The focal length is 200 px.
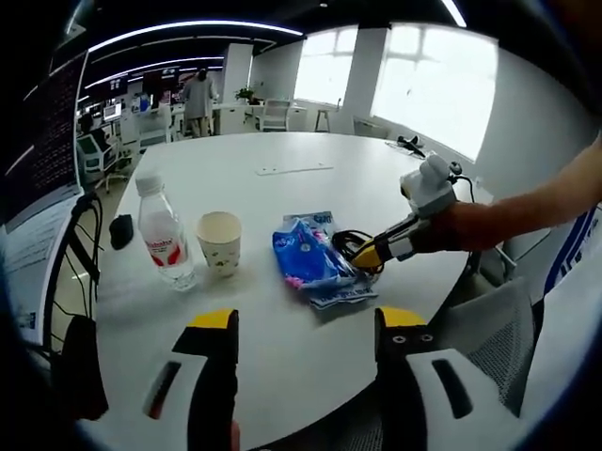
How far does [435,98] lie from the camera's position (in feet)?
5.973

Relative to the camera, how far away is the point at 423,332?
0.074 meters

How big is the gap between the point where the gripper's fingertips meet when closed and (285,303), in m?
0.158

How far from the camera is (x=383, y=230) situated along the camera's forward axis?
0.449 metres

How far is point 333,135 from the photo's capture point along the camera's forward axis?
1294 millimetres

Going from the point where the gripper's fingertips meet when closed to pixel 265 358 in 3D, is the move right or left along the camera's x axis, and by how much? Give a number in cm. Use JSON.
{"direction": "left", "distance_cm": 4.8}

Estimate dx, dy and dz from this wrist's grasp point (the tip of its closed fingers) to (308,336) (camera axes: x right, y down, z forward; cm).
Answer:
(0.5, 9.7, 10.6)

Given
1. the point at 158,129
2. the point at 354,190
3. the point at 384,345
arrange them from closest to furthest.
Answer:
the point at 384,345
the point at 354,190
the point at 158,129

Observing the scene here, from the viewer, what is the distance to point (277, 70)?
4427 millimetres

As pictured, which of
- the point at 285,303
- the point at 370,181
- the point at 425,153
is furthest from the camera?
the point at 425,153

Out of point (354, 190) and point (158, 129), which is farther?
point (158, 129)

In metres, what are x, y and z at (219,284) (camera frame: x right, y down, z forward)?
(-0.132, 0.091, 0.270)

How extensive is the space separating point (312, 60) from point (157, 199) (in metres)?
4.892

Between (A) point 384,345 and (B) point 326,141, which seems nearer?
(A) point 384,345

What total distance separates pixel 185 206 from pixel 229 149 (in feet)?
1.456

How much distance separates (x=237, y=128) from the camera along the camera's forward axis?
2910 millimetres

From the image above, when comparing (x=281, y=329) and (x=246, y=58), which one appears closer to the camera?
(x=281, y=329)

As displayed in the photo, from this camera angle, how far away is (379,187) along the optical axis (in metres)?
0.665

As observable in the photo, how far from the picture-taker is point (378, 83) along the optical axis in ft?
7.792

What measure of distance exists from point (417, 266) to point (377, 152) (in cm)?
94.7

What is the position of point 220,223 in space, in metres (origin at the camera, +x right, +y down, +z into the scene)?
(-0.128, -0.001, 0.275)

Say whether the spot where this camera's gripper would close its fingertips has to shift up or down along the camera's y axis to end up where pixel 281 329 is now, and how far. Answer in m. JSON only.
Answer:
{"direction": "down", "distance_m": 0.088}

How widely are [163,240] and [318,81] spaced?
4.526m

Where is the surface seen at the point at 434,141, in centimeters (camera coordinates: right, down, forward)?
(166.3, -108.4, 204.5)

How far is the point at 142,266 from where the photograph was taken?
0.252m

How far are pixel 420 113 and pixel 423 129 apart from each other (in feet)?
0.777

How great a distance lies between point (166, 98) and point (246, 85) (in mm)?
3703
